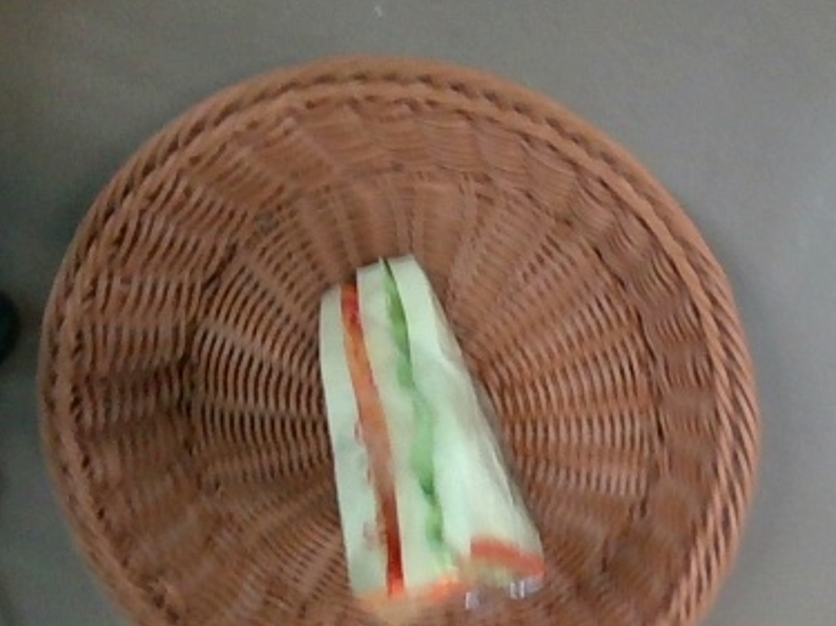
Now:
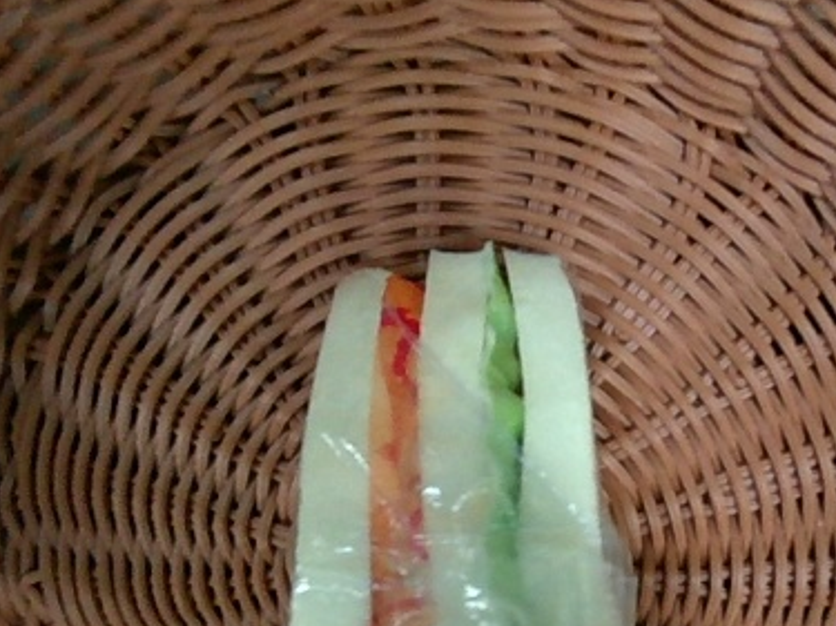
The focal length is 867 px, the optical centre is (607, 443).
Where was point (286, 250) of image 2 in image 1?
[295, 292]
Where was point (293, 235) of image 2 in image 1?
[296, 283]
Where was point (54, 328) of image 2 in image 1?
[200, 360]
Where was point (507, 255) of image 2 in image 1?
[389, 261]
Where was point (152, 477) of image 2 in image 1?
[263, 420]
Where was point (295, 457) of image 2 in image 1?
[327, 390]
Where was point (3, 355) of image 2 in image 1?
[180, 379]
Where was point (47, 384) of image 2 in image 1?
[203, 388]
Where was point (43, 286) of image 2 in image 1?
[190, 341]
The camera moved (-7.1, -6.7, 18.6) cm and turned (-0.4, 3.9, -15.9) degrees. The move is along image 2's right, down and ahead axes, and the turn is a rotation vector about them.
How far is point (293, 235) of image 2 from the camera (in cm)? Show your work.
Match in image 1: (296, 283)
Lens distortion: small
Without the rotation = (296, 283) rotated by (0.4, -3.9, 15.9) degrees = (287, 183)
Disparity in y = 183 - 235 = -52 px
Pixels from centre = 183 - 443 = -260 px
Depth = (focal length * move down - pixels from centre * move ahead) / disparity = (867 * (-6.7) - (-260) * 18.6) / (-52) = (-5808.9 - (-4836)) / (-52) = -972.9 / (-52) = 18.7 cm
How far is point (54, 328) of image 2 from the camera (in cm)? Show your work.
Match in image 1: (200, 360)
Lens distortion: small
Without the rotation = (200, 360) rotated by (0.4, -3.9, 15.9) degrees = (167, 231)
Disparity in x = 167 - 54 = 113 px
Pixels from centre = 167 - 607 = -440 px
Depth = (focal length * move right - pixels from centre * move ahead) / disparity = (867 * (-7.1) - (-440) * 18.6) / 113 = (-6155.7 - (-8184)) / 113 = 2028.3 / 113 = 17.9 cm
